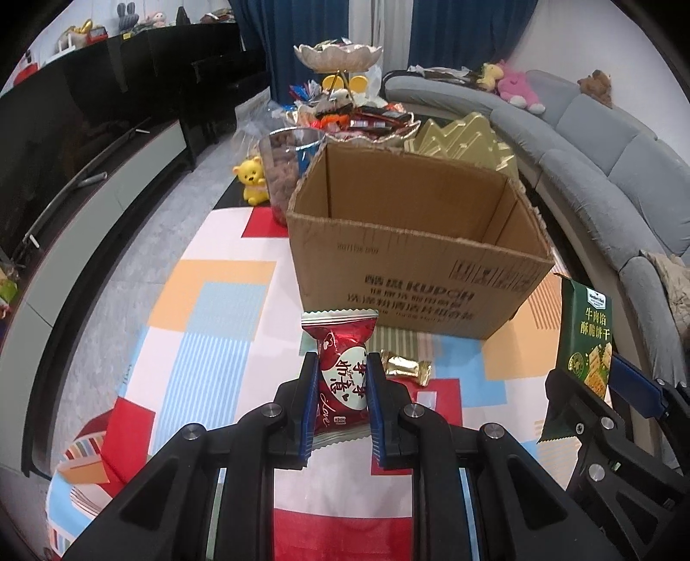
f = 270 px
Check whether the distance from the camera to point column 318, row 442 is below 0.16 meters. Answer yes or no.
yes
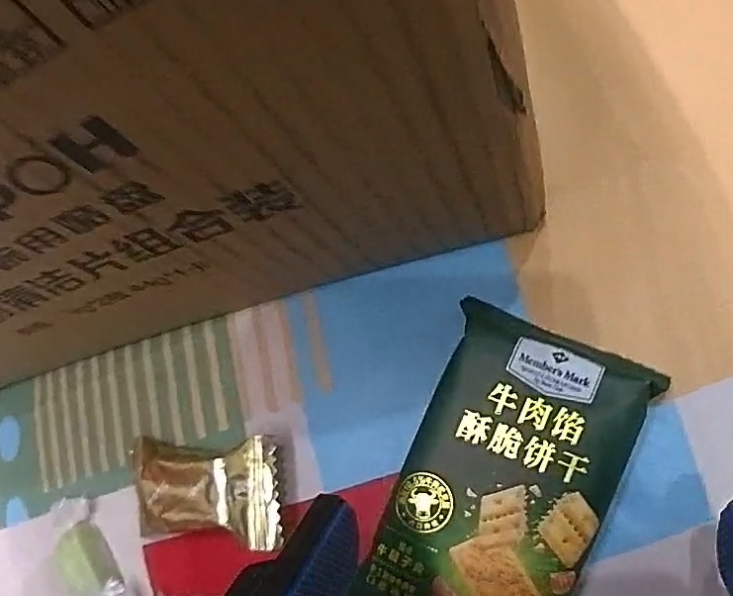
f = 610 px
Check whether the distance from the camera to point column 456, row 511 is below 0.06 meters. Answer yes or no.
no
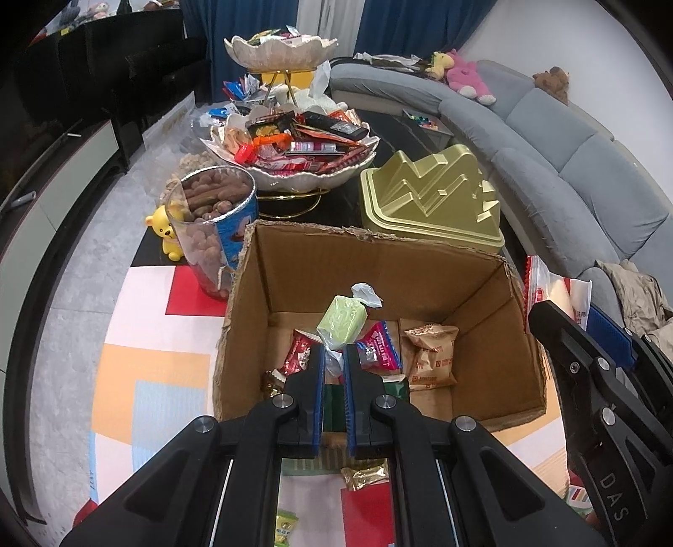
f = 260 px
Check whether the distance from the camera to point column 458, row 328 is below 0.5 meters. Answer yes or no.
yes
